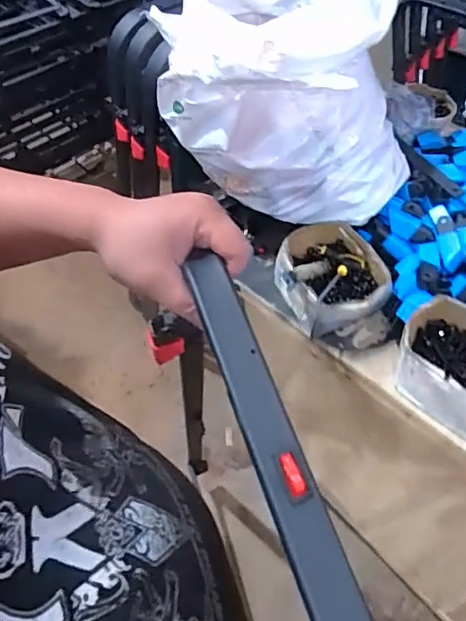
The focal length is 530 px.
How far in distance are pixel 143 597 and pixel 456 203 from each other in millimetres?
711

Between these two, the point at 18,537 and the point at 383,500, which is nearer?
the point at 18,537

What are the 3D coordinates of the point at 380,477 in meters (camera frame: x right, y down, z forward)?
(0.268, 0.287, 0.997)

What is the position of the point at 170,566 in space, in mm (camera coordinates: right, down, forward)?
(-32, 138, 335)

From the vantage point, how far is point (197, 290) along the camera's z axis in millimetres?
392

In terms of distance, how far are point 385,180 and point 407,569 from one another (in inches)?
31.86

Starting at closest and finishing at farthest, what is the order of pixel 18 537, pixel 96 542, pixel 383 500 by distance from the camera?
pixel 18 537
pixel 96 542
pixel 383 500

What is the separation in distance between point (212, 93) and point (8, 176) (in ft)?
1.16

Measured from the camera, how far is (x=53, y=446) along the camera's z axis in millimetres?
316

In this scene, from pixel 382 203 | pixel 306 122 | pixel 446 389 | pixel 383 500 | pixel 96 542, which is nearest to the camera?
pixel 96 542

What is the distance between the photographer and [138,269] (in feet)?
1.28

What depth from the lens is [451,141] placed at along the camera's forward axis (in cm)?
97.9

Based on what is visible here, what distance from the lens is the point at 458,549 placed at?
957 mm

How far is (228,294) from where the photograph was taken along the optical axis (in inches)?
15.42

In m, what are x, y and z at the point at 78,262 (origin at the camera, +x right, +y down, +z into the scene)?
(-0.432, -0.152, 1.563)

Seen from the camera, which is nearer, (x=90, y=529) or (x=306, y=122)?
(x=90, y=529)

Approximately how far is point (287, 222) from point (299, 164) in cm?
11.7

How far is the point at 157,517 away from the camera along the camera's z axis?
0.35 m

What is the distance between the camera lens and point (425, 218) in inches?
32.07

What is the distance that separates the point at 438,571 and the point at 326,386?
452 millimetres

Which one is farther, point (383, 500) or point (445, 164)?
point (383, 500)

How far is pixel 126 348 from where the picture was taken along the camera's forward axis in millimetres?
1608

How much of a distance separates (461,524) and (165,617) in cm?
72.7
